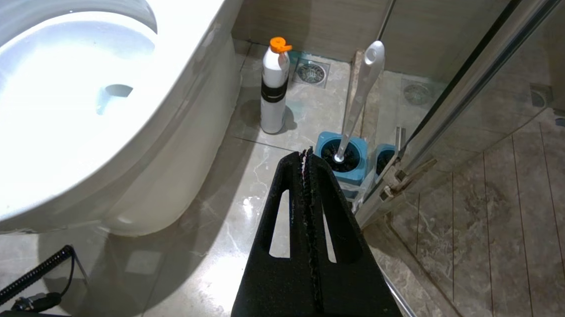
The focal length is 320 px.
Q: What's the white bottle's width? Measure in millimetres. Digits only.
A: 54
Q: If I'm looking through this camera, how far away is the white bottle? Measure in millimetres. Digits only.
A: 656
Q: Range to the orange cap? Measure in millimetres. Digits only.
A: 641
